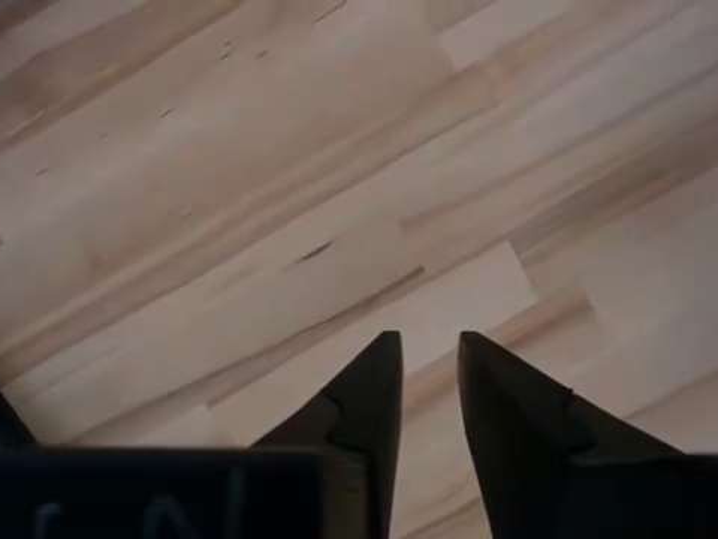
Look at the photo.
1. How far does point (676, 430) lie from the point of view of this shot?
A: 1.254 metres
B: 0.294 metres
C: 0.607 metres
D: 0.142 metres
B
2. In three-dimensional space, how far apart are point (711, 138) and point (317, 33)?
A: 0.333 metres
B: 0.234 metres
B
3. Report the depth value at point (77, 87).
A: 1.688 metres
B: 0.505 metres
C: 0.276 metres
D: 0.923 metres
C
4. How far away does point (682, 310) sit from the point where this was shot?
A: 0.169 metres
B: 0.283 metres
B
